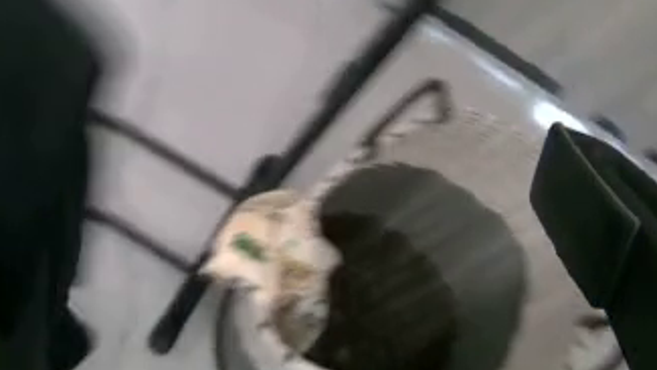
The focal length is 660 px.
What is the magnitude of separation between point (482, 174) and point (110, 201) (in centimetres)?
57.9

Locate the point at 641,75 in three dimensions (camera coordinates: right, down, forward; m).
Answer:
(0.674, -0.240, 1.508)

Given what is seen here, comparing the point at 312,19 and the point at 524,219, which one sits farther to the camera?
the point at 312,19

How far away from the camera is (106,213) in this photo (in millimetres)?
1034

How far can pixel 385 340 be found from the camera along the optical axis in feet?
3.834

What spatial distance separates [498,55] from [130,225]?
3.156 ft

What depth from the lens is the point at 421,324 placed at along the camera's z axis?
113.5 centimetres

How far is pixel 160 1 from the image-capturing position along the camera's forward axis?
4.054ft

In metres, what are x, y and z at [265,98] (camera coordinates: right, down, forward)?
(-0.124, -0.169, 1.262)

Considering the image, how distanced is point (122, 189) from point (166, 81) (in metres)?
0.234

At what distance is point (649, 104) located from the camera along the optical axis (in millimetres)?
1552

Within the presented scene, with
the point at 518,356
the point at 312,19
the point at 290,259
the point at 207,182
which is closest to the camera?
the point at 290,259

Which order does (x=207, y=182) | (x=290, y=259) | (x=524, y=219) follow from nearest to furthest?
1. (x=290, y=259)
2. (x=524, y=219)
3. (x=207, y=182)

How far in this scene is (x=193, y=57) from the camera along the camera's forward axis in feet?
3.999

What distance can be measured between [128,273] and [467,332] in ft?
1.721

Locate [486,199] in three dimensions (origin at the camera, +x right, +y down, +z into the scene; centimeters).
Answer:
(21.9, 1.9, 96.7)

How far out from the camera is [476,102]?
1.516 metres

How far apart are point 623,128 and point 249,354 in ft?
4.047

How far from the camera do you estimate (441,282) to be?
1101 millimetres

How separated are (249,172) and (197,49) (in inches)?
10.43

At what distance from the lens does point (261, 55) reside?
129.6 centimetres

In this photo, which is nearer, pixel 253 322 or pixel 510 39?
pixel 253 322

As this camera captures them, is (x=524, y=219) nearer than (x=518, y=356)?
No
